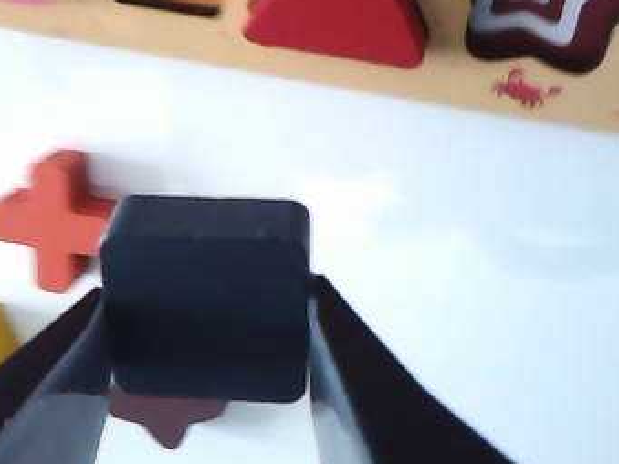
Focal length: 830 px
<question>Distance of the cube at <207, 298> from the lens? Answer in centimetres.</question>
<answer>11.9 centimetres</answer>
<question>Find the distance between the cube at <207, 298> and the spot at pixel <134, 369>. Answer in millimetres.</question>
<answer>18 millimetres</answer>
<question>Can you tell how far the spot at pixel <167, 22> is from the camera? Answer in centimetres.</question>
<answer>17.7 centimetres</answer>
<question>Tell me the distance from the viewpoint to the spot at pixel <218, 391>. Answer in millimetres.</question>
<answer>127 millimetres</answer>
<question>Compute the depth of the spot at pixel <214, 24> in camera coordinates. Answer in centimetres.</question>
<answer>17.5 centimetres</answer>
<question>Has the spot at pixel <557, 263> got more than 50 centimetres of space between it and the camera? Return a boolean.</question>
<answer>false</answer>
